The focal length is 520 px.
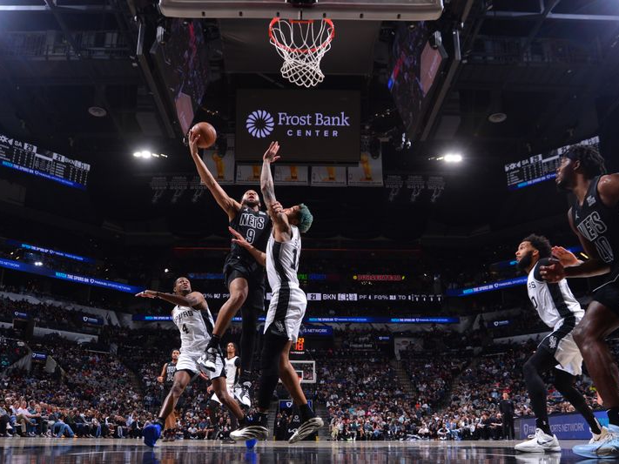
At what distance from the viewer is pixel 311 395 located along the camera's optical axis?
2267cm

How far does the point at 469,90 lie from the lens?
15.5 m

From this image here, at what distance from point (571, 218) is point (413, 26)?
7407 millimetres

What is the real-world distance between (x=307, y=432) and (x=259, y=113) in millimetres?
9381

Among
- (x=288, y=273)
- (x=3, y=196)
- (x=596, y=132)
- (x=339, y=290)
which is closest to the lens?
(x=288, y=273)

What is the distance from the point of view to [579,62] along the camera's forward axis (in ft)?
41.6

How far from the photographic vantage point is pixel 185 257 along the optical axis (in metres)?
34.1

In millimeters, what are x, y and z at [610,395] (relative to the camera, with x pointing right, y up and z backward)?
(1816, -987, -3150)

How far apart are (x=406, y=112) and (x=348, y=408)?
15695 millimetres

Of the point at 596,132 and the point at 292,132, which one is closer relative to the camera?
the point at 292,132

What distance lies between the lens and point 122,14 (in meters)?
10.9

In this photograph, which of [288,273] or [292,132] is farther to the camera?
[292,132]

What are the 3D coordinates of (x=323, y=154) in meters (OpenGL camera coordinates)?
(0.34, 1.88, -12.61)

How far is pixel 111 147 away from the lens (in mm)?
20397

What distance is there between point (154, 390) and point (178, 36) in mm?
19611

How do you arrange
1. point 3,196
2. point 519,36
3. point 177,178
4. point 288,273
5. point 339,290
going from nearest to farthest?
1. point 288,273
2. point 519,36
3. point 177,178
4. point 3,196
5. point 339,290

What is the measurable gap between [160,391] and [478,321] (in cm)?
1955

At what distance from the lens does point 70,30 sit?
12.7m

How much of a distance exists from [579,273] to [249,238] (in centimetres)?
312

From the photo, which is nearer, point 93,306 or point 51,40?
point 51,40

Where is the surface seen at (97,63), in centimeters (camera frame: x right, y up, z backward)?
(-515, 411, -1261)

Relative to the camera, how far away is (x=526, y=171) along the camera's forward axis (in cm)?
1889

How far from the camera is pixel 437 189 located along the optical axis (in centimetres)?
2349
